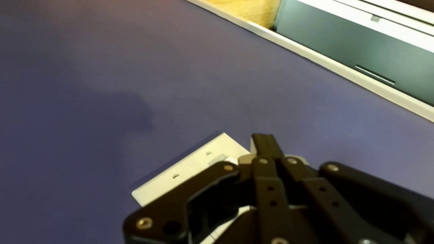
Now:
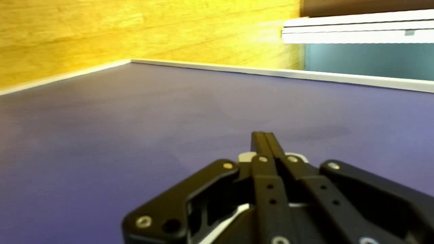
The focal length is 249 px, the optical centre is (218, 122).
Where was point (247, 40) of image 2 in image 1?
out of view
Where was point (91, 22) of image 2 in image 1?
out of view
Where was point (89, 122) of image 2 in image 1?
[22, 21]
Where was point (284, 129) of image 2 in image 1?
[239, 93]
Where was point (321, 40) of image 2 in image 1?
out of view
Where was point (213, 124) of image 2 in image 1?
[170, 67]
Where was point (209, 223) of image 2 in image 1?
on the gripper
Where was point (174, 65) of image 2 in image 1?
out of view
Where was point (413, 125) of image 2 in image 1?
[344, 117]
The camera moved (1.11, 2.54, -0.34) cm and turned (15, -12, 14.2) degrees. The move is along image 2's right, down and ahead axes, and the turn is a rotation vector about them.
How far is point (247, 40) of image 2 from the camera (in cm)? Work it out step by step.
Same point in image 1: out of view, so can't triangulate
Depth by eye ≈ 178.7 cm
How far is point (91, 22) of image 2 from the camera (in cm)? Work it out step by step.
Same point in image 1: out of view, so can't triangulate
Depth by eye ≈ 108.9 cm
